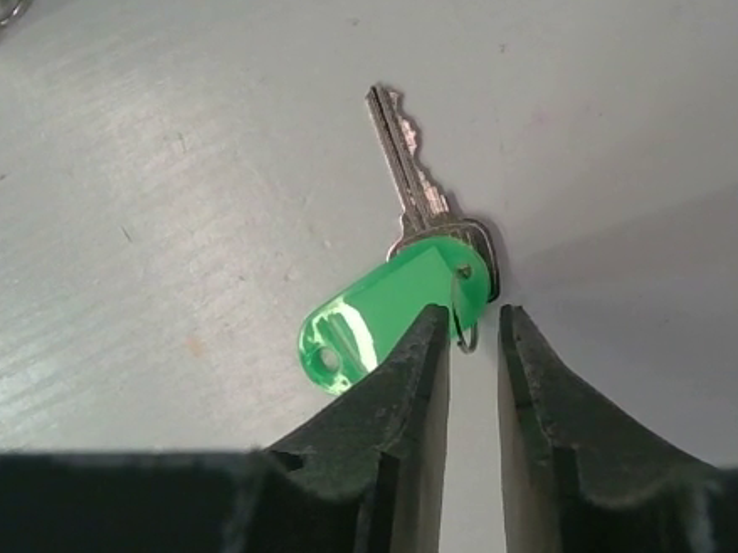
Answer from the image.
**I want the one farther from the camera, pixel (685,424) or pixel (47,136).**
Pixel (47,136).

**What's the distance from my viewpoint to pixel (389,0)?**
0.156 m.

**Which is at a greater distance from the camera, pixel (19,123) or pixel (659,350)?**
Pixel (19,123).

**Next, the distance between pixel (389,0) and pixel (355,113).**
0.026 m.

**Please report the distance between the lens and pixel (355,113).**
0.162 m.

